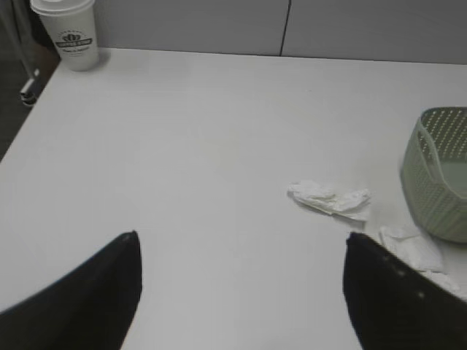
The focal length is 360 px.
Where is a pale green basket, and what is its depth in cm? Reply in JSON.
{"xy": [433, 175], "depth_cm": 40.2}
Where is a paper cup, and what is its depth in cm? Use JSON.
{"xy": [67, 20], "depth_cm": 53.0}
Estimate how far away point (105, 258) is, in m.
0.098
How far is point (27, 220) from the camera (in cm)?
40.8
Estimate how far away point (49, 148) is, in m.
0.473
